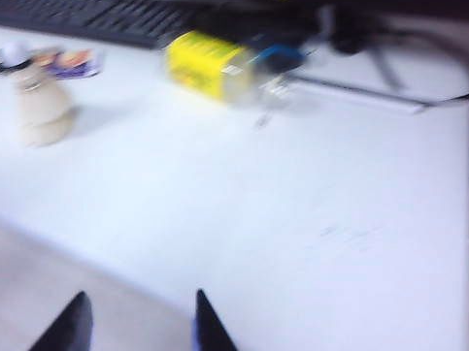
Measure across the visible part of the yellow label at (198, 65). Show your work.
Actual span ≈ 6.2 cm
Opposite edges: (190, 86), (210, 37)
Apparent span = √((210 − 190)² + (86 − 37)²) = 53 px
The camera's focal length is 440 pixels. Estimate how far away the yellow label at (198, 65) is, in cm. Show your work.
Depth = focal length × actual span ÷ apparent span = 440 × 6.2 ÷ 53 = 51.5 cm
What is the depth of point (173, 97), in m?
0.532
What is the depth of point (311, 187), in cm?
39.9
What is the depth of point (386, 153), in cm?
42.5
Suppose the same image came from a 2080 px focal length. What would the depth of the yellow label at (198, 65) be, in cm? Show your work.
Depth = focal length × actual span ÷ apparent span = 2080 × 6.2 ÷ 53 = 243.3 cm
